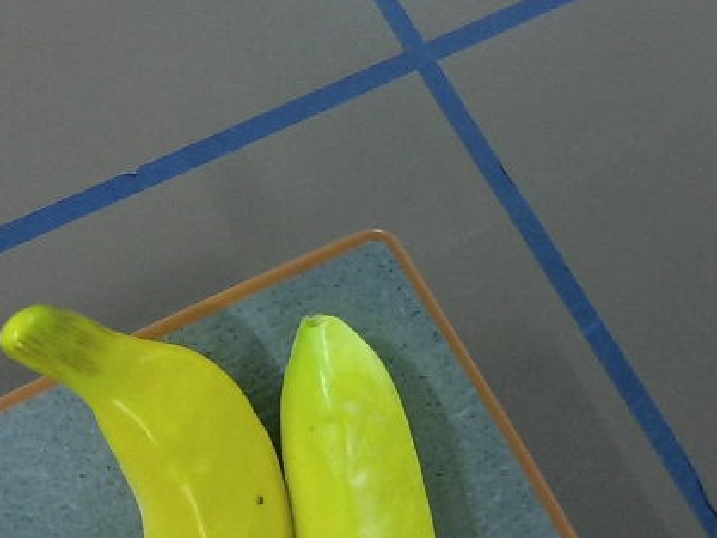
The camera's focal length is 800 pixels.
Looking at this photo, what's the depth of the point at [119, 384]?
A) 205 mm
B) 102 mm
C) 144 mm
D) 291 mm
A) 205 mm
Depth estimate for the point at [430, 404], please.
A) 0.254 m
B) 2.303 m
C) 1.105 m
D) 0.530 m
A) 0.254 m
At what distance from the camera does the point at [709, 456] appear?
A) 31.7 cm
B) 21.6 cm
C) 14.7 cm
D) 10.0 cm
A) 31.7 cm
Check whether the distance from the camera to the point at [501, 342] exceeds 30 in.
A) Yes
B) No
B) No
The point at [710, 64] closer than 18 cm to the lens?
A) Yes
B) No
B) No
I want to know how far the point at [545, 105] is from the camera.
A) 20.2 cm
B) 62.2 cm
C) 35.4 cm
C) 35.4 cm
